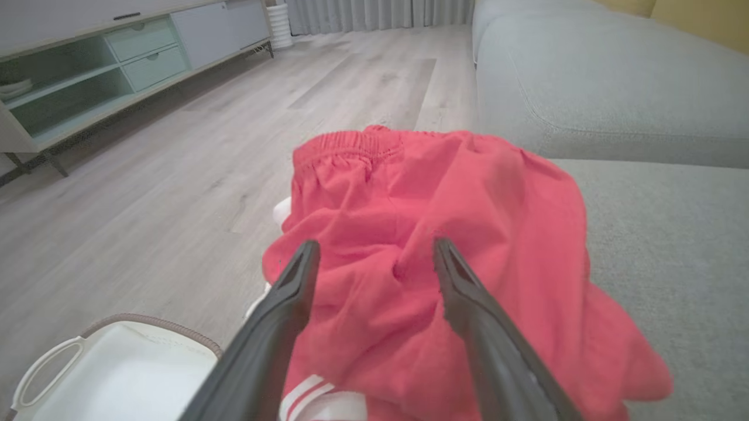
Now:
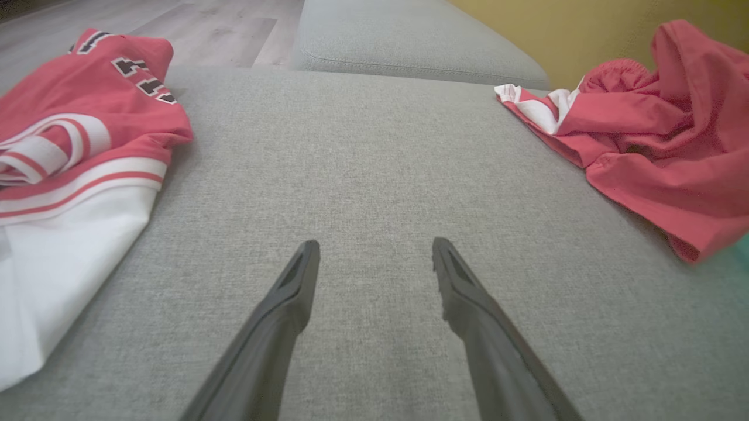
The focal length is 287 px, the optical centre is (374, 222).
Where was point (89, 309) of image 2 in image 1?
out of view
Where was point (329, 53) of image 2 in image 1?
[577, 122]
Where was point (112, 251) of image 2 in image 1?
out of view
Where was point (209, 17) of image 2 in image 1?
[375, 64]
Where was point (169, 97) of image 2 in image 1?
hidden
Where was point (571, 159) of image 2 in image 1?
out of view
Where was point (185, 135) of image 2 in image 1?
hidden
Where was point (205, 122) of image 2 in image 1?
hidden
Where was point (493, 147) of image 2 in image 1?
out of view
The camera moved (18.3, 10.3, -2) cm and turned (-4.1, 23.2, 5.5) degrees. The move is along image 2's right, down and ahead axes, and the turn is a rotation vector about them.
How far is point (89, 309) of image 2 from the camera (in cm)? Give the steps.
In image 1: out of view, so can't triangulate
Estimated depth ≈ 12.5 cm
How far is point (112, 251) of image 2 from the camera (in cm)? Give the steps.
In image 1: out of view, so can't triangulate
Estimated depth ≈ 13.7 cm
